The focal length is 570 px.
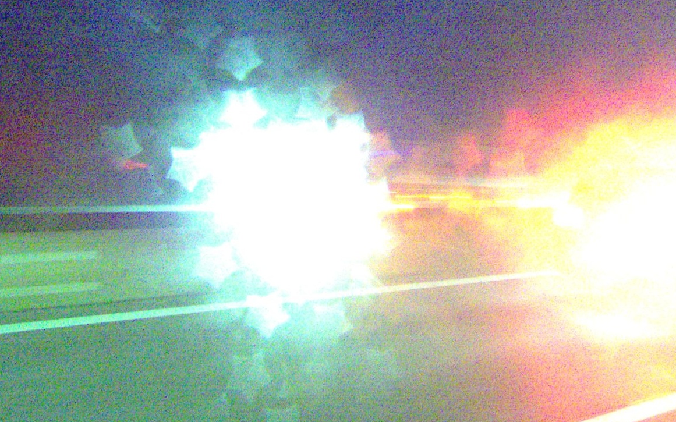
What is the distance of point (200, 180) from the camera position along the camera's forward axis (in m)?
55.9

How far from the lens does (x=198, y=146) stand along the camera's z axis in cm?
5497

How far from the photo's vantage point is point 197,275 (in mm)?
7163

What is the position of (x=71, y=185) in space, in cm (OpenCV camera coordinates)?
(-1823, -168, 3848)

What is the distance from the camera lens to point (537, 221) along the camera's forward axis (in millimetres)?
5507

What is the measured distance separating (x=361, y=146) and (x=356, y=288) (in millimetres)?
17344

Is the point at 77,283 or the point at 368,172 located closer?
the point at 77,283

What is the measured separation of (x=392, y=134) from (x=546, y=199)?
20.2 metres

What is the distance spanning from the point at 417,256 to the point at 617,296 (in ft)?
12.9

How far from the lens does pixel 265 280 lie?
7.63 metres

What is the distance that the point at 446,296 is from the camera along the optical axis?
693 cm

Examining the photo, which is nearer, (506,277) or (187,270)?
(506,277)

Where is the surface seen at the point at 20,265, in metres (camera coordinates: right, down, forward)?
(-3.50, 0.57, 6.20)

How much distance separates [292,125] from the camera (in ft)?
74.8

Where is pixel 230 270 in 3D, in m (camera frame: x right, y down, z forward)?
(-1.40, 0.74, 7.43)

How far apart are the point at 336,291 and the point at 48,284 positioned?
3.36 meters

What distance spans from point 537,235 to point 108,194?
3800cm

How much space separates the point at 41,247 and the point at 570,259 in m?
5.50

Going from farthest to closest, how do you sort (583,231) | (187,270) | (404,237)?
(404,237) → (187,270) → (583,231)

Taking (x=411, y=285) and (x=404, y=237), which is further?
(x=404, y=237)

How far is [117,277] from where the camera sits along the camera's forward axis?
6683 mm

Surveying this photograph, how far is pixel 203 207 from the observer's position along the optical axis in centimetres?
1022

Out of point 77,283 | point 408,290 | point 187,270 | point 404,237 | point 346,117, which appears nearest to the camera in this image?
point 77,283
